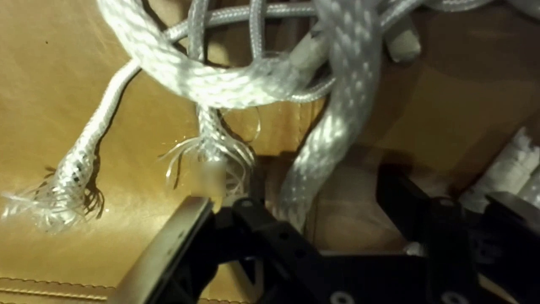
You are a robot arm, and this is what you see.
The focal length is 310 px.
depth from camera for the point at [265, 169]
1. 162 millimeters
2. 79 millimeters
1
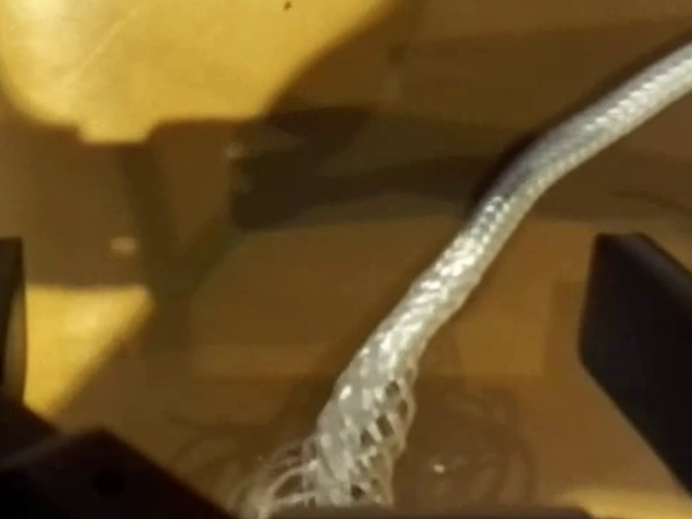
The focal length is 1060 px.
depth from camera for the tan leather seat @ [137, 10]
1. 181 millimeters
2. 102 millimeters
1
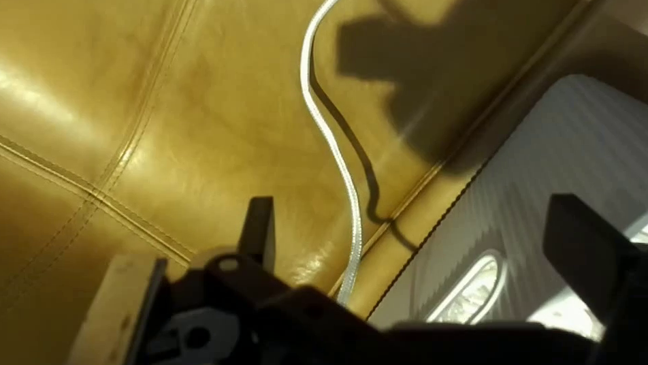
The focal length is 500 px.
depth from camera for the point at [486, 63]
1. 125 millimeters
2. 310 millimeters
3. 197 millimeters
2
